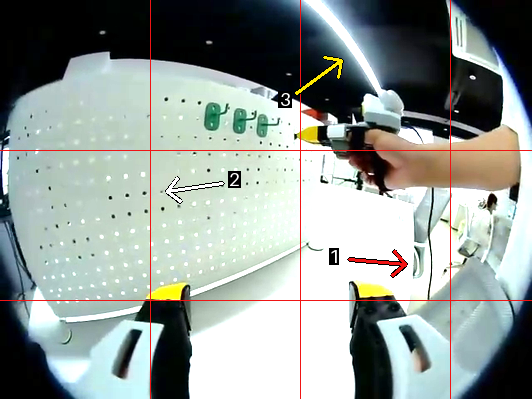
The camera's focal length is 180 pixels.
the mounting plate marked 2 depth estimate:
22 centimetres
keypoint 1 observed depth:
40 centimetres
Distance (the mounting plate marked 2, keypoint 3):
341 centimetres
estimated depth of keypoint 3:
210 centimetres
